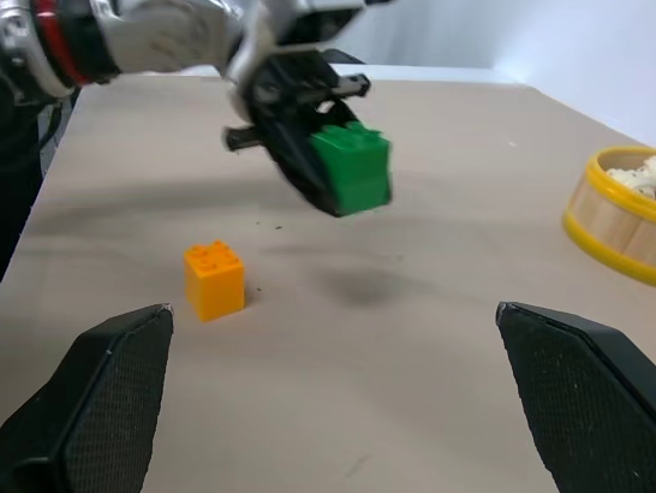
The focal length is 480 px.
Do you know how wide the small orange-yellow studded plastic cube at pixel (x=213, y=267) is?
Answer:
1.5in
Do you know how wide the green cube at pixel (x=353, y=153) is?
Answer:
1.5in
